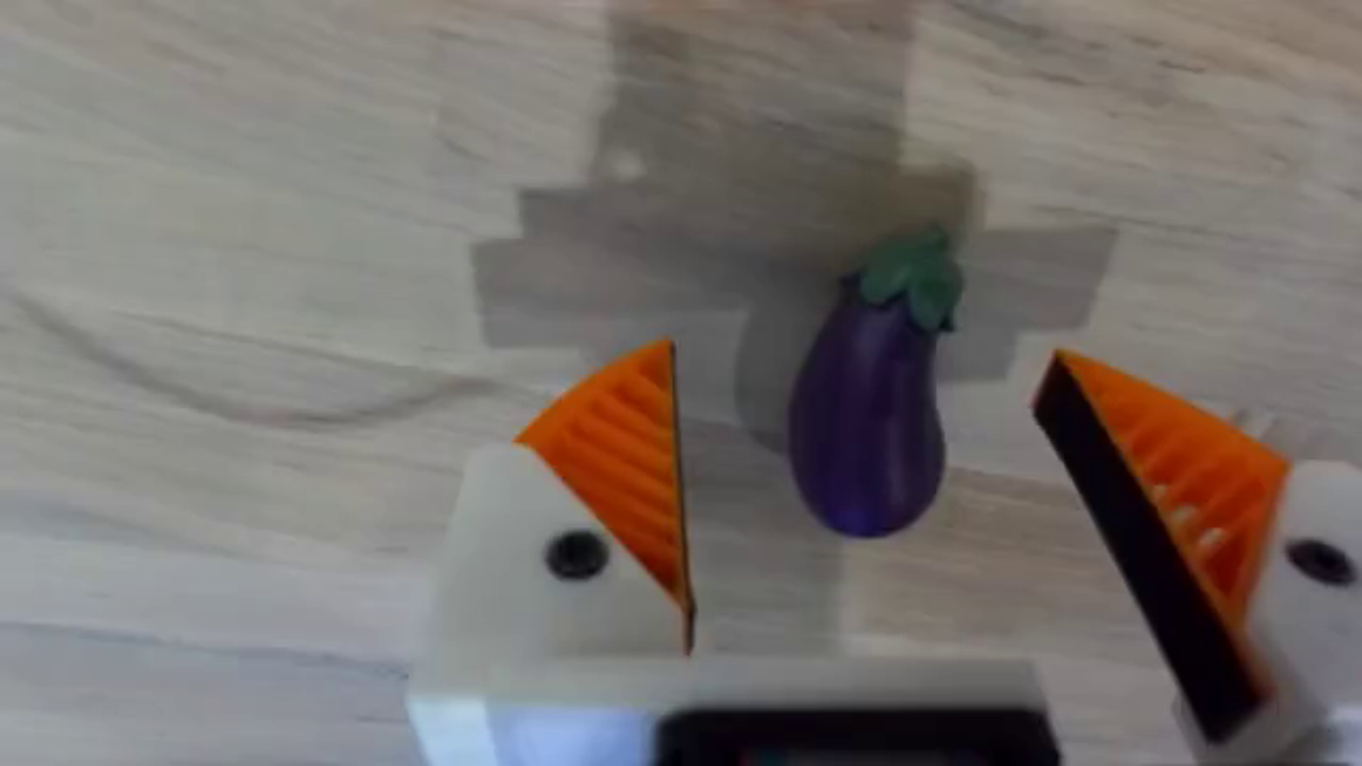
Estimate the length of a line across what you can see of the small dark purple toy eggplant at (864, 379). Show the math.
True span ≈ 3.5 cm
Endpoints: (798, 373), (933, 386)
Apparent span = √((933 − 798)² + (386 − 373)²) = 136 px
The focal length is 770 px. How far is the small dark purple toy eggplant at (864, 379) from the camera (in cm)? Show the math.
Depth = focal length × true span / apparent span = 770 × 3.5 / 136 = 19.8 cm
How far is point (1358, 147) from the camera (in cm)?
21.8
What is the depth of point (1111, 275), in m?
0.230
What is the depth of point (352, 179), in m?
0.198
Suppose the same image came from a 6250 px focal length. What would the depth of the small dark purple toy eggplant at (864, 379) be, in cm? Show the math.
Depth = focal length × true span / apparent span = 6250 × 3.5 / 136 = 160.8 cm
